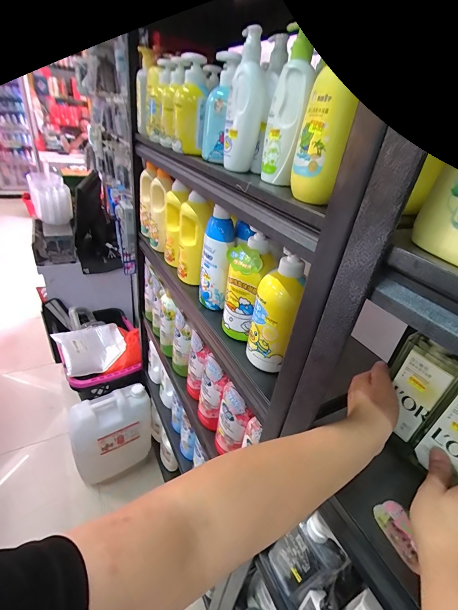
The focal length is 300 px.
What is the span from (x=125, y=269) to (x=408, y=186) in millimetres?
1503

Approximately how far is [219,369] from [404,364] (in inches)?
16.00

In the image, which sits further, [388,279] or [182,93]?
[182,93]

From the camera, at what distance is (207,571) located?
9.89 inches

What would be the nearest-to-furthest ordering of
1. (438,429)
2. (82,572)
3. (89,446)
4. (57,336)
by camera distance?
(82,572)
(438,429)
(89,446)
(57,336)

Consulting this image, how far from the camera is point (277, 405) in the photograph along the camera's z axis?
445mm

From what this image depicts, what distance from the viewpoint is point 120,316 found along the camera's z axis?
170.2 centimetres

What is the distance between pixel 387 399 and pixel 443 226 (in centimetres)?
24.1

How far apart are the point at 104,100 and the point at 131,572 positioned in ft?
5.408

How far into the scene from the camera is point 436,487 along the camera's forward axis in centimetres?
34.0

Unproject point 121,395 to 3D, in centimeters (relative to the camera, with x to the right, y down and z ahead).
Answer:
(-50.6, 42.6, 140.9)

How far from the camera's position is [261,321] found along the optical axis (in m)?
0.498

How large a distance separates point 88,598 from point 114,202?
4.601ft

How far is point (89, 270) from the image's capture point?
175.7 cm

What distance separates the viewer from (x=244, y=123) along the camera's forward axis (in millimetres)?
459

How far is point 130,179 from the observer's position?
1.116 m

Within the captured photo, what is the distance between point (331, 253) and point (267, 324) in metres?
0.203

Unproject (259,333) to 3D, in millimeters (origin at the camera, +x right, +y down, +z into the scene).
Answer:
(52, 49, 511)

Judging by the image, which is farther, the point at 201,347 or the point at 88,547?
the point at 201,347

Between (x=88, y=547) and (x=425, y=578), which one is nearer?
(x=88, y=547)

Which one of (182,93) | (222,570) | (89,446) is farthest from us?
(89,446)

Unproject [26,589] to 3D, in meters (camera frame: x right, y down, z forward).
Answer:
(-0.135, 0.190, 0.200)

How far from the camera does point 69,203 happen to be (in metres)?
1.820
